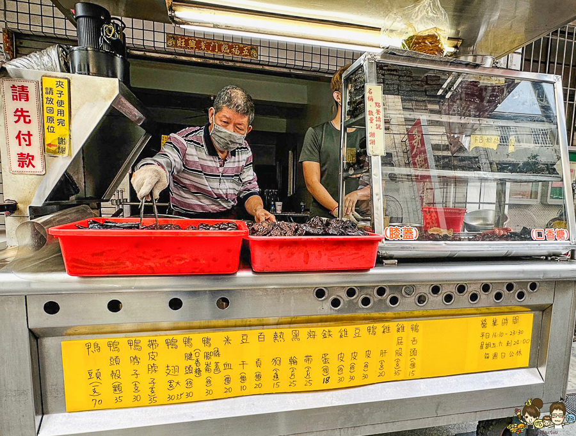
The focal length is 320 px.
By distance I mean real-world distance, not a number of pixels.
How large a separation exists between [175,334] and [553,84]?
2.05 m

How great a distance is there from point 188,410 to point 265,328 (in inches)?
15.5

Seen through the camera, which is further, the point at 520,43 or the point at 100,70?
the point at 520,43

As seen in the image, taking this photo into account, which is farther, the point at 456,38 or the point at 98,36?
the point at 456,38

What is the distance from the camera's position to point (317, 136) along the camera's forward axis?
2.57 meters

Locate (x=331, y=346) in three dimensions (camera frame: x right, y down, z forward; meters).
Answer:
(0.17, 0.51, 1.25)

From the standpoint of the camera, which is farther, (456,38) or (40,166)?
(456,38)

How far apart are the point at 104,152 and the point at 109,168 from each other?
0.22 metres

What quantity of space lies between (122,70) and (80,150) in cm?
65

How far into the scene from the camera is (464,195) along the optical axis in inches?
63.2

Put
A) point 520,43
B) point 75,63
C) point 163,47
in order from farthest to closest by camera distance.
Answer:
point 163,47 → point 520,43 → point 75,63

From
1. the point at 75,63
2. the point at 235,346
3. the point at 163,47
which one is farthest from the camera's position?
the point at 163,47

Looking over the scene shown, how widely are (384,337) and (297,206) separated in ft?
13.5

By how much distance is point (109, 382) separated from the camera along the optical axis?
3.56 feet

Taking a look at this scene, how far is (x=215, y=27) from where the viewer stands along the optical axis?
1.92 meters

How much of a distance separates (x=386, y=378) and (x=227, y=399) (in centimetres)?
65

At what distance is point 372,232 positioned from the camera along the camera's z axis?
135 centimetres

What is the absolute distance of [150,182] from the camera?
1163mm

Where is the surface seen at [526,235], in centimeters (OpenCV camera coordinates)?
(114, 8, 150)

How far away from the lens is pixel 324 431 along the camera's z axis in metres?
1.23

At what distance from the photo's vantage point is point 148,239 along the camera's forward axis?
0.99 metres

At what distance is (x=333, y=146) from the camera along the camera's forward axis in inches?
100

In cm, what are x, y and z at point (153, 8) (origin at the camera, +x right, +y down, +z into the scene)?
(-81, -126, 190)
